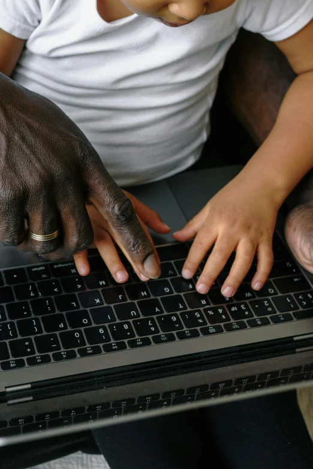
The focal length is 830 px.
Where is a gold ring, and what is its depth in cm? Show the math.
Pixel: (44, 235)
Endpoints: (30, 236), (57, 235)
Span in the image = √((57 − 30)² + (236 − 235)²) = 27 px
Actual span ≈ 2.0 cm
Distance from the camera = focal length × actual span / span in the image = 830 × 2.0 / 27 = 61.5 cm
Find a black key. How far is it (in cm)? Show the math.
Pixel: (292, 284)
Endpoints: (275, 284), (308, 283)
Span in the image = √((308 − 275)² + (284 − 283)²) = 33 px
Actual span ≈ 2.7 cm
Distance from the camera = focal length × actual span / span in the image = 830 × 2.7 / 33 = 67.9 cm
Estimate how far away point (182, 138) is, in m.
0.78
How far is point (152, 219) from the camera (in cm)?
69.2
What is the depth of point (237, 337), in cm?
62.4
